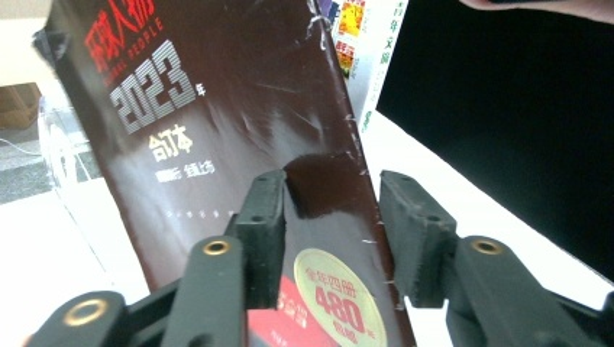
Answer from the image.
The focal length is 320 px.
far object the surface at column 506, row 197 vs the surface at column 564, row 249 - The surface at column 506, row 197.
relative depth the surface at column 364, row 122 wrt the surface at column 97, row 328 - 23.1 centimetres.
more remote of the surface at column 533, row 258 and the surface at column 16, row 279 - The surface at column 533, row 258.
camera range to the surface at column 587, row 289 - 34.4 centimetres.
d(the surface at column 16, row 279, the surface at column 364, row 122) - 36.5 centimetres.
